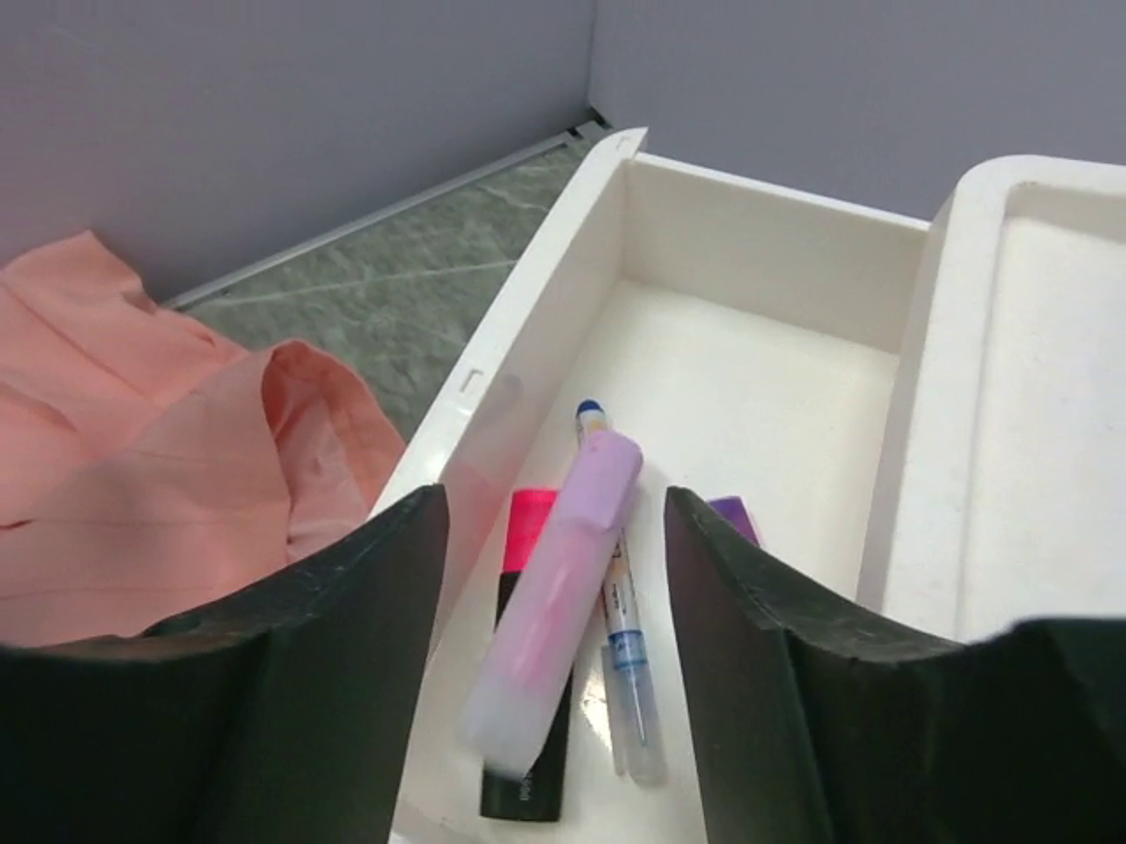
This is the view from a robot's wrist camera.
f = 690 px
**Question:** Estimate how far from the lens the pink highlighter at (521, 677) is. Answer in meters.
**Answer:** The camera is 0.202 m from the pink highlighter at (521, 677).

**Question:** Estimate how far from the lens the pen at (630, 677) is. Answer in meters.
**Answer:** The camera is 0.223 m from the pen at (630, 677).

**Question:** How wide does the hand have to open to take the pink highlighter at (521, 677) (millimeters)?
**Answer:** Probably around 25 mm.

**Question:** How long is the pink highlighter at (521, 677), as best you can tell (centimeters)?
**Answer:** I make the pink highlighter at (521, 677) about 11.5 cm.

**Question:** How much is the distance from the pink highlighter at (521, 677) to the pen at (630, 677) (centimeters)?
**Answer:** I'd say 4.0 cm.

